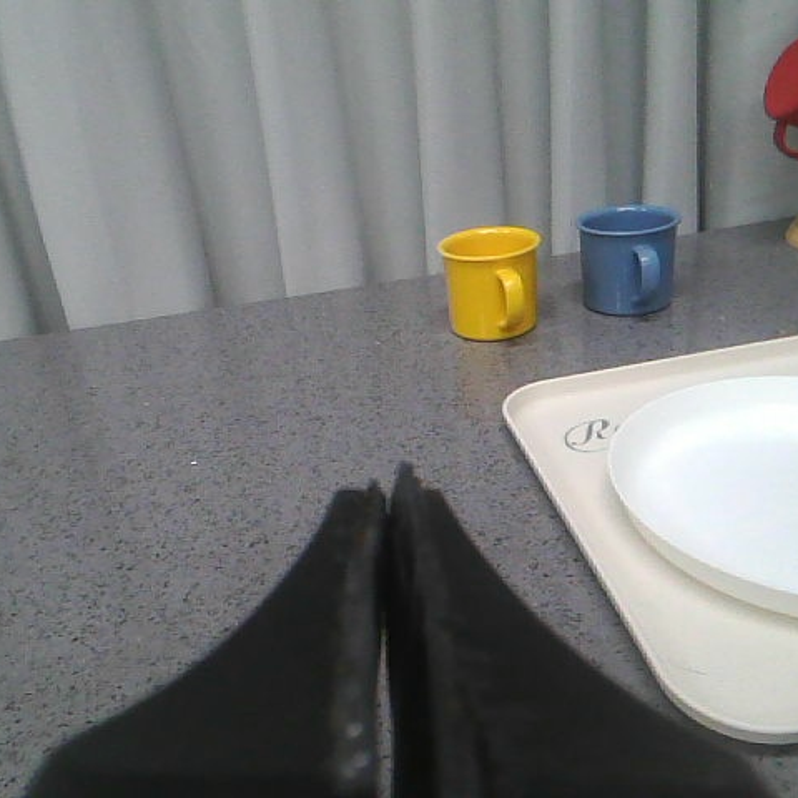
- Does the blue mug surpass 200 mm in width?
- nope
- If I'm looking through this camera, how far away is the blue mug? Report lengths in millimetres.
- 606 mm
